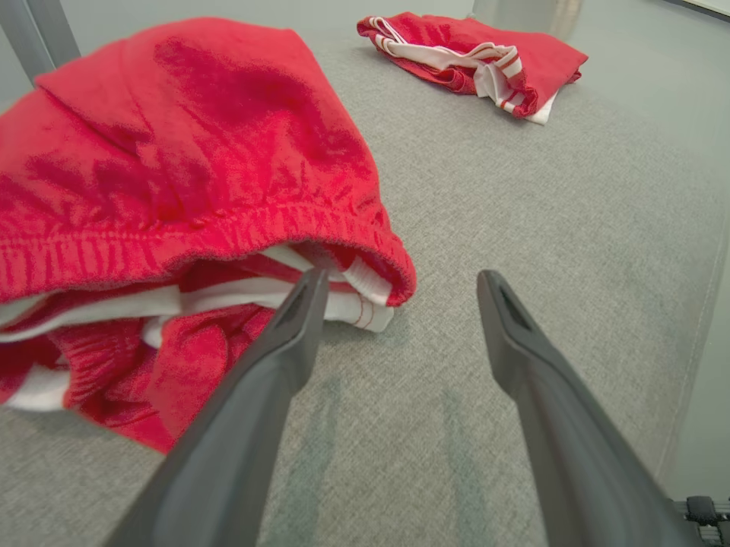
So how far is the spot at x=57, y=249 from the spot at x=474, y=175?
(A) 45.4 centimeters
(B) 22.2 centimeters
(C) 5.3 centimeters
(D) 10.8 centimeters
=> B
Please tell me whether the spot at x=474, y=175 or the spot at x=195, y=177 is farther from the camera.
(A) the spot at x=195, y=177
(B) the spot at x=474, y=175
=> B
How far does the spot at x=218, y=113 lie from the point of view of this shot?
(A) 11.7 centimeters
(B) 41.5 centimeters
(C) 22.1 centimeters
(D) 6.2 centimeters
=> A
Report the depth value at the spot at x=302, y=109.
(A) 1.9 centimeters
(B) 12.5 centimeters
(C) 6.7 centimeters
(D) 3.6 centimeters
=> B
Now find how far the spot at x=218, y=113 is from the spot at x=302, y=109.
(A) 2.7 centimeters
(B) 3.8 centimeters
=> A
What depth would a depth sensor at the camera report for the spot at x=115, y=232?
(A) 10.5 centimeters
(B) 5.3 centimeters
=> A
